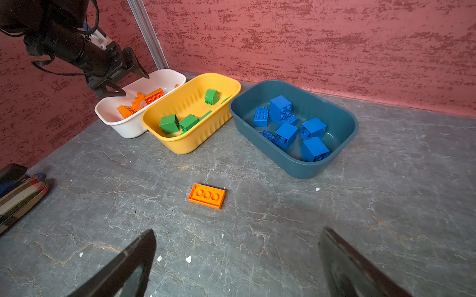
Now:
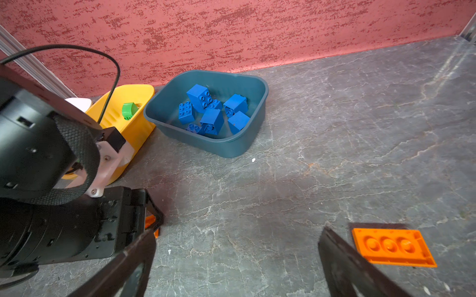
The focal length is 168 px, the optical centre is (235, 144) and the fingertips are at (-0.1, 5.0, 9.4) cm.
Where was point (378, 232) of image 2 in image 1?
out of view
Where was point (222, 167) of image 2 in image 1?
[284, 183]
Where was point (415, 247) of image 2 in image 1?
out of view
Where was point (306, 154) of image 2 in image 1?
[378, 208]
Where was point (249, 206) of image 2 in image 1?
[304, 231]
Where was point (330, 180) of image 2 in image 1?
[400, 248]
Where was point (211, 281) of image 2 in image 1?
[254, 280]
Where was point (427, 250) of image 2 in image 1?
out of view
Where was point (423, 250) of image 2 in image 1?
out of view
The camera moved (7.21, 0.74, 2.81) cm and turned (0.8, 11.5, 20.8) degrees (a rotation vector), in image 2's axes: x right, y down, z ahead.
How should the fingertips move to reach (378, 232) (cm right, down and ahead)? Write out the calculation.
Match in image 1: out of view, so can't triangulate
Depth by eye ≈ 19.1 cm
Right of the camera ≈ 16.5 cm
Down from the camera ≈ 9.5 cm
Offset = (right, down, depth) - fingertips = (16.5, 9.5, 19.1) - (-0.1, 5.0, 9.4) = (16.6, 4.5, 9.7) cm
Between the fingers? no
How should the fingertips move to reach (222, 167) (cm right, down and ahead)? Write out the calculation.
Match in image 1: (284, 183)
Lens distortion: small
Corrected for the turn = (284, 183) rotated by (-0.8, -11.5, -20.8) degrees = (260, 170)
Parallax in x = 260 - 222 = 38 px
Pixels from centre = 260 - 235 = 25 px
Depth = (focal length * move right - pixels from centre * move ahead) / parallax = (168 * 7.21 - 25 * 2.81) / 38 = (1211.28 - 70.25) / 38 = 1141.03 / 38 = 30.0 cm
Right of the camera ≈ -2.2 cm
Down from the camera ≈ 4.0 cm
Offset = (right, down, depth) - fingertips = (-2.2, 4.0, 30.0) - (-0.1, 5.0, 9.4) = (-2.1, -1.0, 20.6) cm
Between the fingers? no
